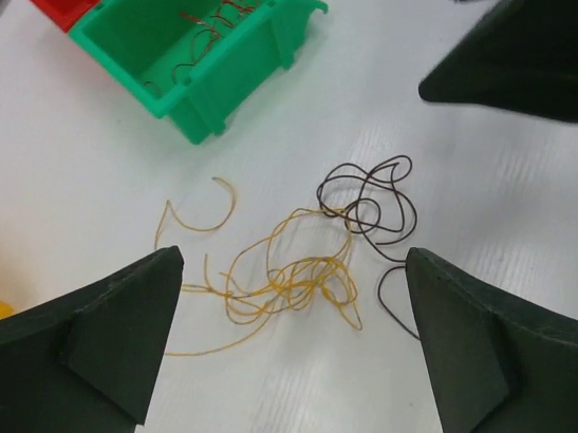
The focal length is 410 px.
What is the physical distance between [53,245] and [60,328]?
0.334 metres

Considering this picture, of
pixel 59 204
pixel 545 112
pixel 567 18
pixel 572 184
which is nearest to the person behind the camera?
pixel 567 18

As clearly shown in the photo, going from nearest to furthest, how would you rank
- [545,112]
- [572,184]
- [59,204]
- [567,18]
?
[567,18] → [545,112] → [572,184] → [59,204]

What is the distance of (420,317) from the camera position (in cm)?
13.2

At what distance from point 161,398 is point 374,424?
0.533 feet

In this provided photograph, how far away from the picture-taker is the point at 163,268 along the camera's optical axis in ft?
0.437

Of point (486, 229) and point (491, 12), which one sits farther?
point (486, 229)

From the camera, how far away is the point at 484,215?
32.1 centimetres

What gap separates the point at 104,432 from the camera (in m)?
0.097

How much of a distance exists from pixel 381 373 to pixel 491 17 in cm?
24.3

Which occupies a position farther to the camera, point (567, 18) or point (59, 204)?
point (59, 204)

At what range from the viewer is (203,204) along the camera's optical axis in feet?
1.186

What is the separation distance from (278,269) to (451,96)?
0.630 ft

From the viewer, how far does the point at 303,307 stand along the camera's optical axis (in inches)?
12.79

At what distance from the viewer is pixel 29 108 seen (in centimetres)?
41.8

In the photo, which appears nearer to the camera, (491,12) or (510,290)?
(491,12)

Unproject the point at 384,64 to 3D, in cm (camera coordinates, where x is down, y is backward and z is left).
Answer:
(-13.9, -37.1, -8.7)

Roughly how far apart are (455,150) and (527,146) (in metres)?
0.059

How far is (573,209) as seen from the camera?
0.312 meters

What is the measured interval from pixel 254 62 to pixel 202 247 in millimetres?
162

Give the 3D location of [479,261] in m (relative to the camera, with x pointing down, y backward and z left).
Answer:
(0.035, -0.313, -0.147)

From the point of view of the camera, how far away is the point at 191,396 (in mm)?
320

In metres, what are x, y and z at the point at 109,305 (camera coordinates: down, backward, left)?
(0.021, -0.099, 0.042)
